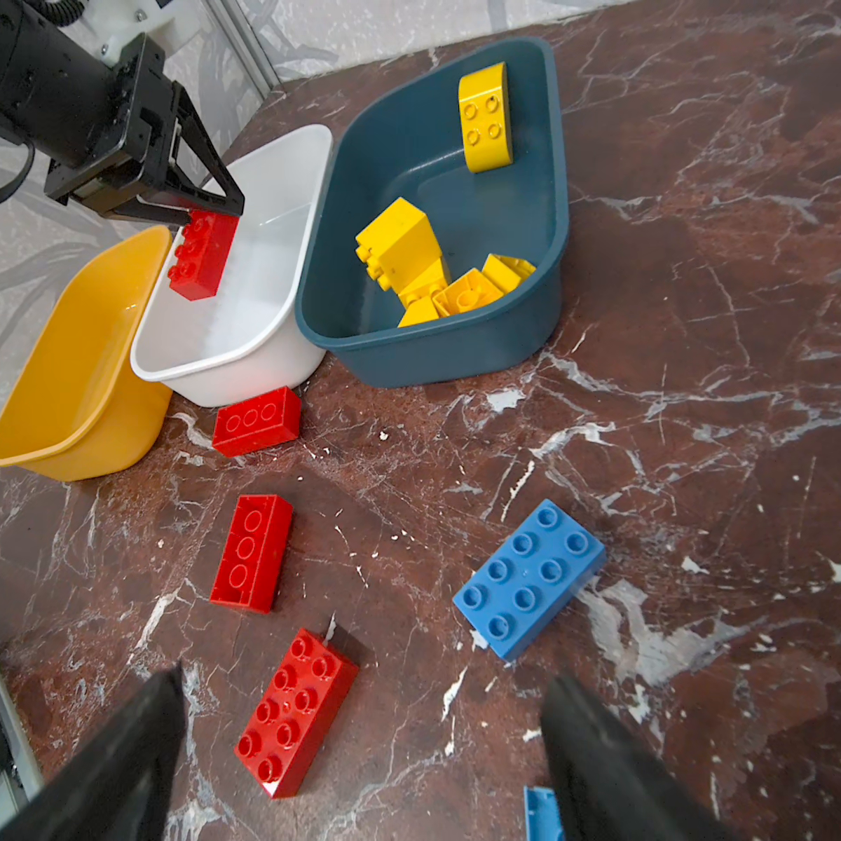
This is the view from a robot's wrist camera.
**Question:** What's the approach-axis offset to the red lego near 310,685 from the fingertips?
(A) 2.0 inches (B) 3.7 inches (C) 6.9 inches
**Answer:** (B) 3.7 inches

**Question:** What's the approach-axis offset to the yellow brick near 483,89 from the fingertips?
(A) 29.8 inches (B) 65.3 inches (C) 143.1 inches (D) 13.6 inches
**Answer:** (D) 13.6 inches

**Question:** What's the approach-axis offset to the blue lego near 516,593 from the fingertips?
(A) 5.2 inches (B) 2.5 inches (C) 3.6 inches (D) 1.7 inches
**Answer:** (C) 3.6 inches

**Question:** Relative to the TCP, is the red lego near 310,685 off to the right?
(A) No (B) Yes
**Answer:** (A) No

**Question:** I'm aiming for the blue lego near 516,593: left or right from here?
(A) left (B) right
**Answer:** (B) right

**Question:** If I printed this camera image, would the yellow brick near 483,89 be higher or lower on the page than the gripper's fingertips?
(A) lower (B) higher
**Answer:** (B) higher

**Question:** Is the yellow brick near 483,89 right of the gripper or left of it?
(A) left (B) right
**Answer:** (B) right

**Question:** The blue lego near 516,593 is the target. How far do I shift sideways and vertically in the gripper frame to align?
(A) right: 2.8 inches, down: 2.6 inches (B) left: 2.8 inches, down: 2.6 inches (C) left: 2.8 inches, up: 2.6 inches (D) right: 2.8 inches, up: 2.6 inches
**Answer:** (A) right: 2.8 inches, down: 2.6 inches

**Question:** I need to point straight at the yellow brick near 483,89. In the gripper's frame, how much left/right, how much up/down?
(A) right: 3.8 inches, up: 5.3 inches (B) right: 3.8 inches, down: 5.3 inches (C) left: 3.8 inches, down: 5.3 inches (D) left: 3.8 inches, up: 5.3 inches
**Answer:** (A) right: 3.8 inches, up: 5.3 inches

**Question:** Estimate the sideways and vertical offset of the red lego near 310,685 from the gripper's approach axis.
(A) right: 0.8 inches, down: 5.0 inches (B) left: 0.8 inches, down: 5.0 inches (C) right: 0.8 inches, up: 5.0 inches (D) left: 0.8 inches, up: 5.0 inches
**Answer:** (B) left: 0.8 inches, down: 5.0 inches

